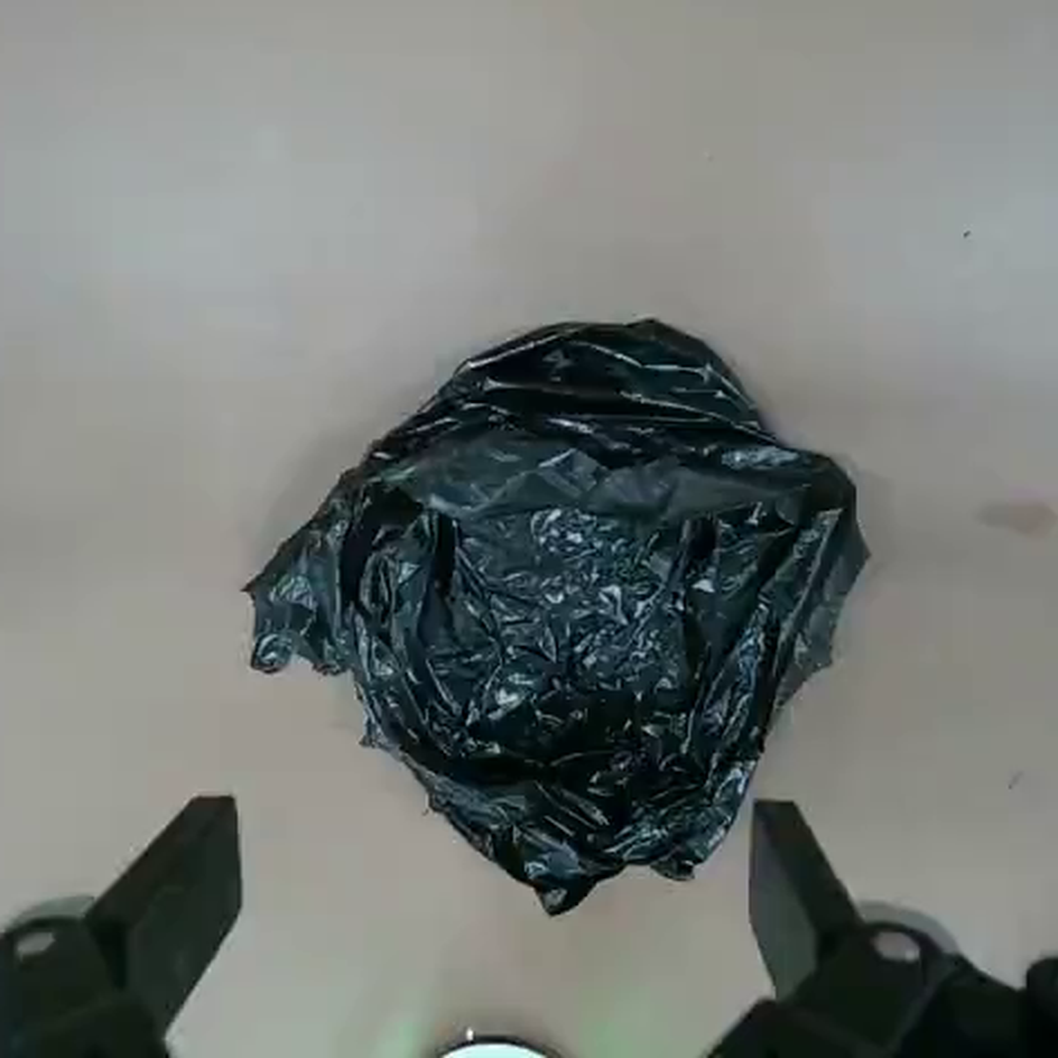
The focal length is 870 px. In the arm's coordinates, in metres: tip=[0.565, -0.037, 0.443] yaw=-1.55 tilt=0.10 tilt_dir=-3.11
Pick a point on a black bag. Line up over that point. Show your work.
Black bag: at (574, 581)
Spot straight below the gripper: (539, 495)
Gap right in the picture ≈ 0.020 m
Gap up in the picture ≈ -0.083 m
Picture right, in the arm's axes = (cos(yaw), sin(yaw)) = (cos(-1.55), sin(-1.55)) = (0.021, -1.000)
Picture up, in the arm's axes = (-sin(yaw), cos(yaw)) = (1.000, 0.021)
Move = gap right × picture right + gap up × picture up = 0.020 × (0.021, -1.000) + (-0.083) × (1.000, 0.021) = (-0.083, -0.022) m
New position = tip + move = (0.565, -0.037) + (-0.083, -0.022) = (0.482, -0.059) m
Distance to move = √((-0.083)² + (-0.022)²) = 0.086 m
Lined up to begin with (within 0.02 m)? 0.086 ≥ 0.02, so no
